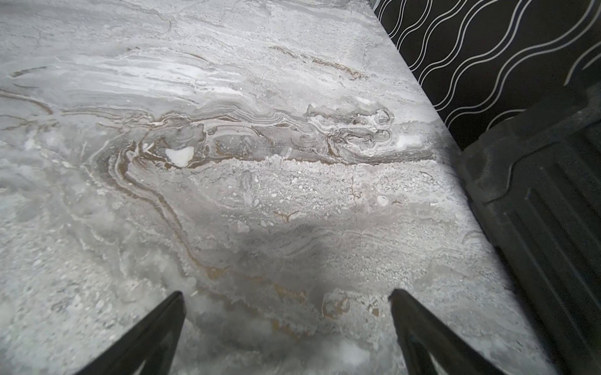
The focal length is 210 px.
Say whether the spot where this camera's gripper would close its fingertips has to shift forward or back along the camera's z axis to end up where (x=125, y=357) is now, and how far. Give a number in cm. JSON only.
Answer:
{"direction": "back", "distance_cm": 3.3}

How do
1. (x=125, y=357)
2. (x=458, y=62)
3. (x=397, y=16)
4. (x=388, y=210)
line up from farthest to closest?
(x=397, y=16), (x=458, y=62), (x=388, y=210), (x=125, y=357)

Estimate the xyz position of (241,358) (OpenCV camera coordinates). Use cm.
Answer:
(-3.0, 9.9, 12.7)

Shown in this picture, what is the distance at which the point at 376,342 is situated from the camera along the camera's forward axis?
14.5 centimetres

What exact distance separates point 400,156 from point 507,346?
16.3 cm

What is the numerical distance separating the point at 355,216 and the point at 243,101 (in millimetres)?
149

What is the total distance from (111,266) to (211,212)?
0.216 feet

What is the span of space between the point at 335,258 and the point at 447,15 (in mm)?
335

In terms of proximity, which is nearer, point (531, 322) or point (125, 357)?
point (125, 357)

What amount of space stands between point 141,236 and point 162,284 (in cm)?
3.4

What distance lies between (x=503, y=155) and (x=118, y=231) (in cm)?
28.6

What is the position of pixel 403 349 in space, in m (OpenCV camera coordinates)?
(0.047, 0.065, 0.088)

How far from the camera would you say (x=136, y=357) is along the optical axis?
65 millimetres

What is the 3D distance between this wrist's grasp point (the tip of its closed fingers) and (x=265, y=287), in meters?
0.055

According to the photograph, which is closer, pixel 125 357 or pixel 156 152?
pixel 125 357

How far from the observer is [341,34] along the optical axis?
300 millimetres

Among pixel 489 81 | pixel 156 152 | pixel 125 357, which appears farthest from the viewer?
pixel 489 81

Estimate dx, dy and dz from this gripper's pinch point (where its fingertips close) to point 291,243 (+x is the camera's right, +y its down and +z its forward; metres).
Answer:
(-0.001, -0.008, 0.066)

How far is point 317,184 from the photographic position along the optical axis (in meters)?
0.188

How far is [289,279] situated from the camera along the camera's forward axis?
150 mm

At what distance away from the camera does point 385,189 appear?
20.0 centimetres

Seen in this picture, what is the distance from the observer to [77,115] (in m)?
0.169

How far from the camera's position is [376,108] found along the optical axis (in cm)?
24.6

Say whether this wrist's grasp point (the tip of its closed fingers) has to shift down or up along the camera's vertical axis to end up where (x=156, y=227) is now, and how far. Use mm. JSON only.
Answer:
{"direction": "up", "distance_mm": 22}

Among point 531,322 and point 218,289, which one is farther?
point 531,322

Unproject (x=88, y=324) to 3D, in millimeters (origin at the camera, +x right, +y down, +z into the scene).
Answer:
(-115, 75, 119)

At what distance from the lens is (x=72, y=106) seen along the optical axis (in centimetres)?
17.1
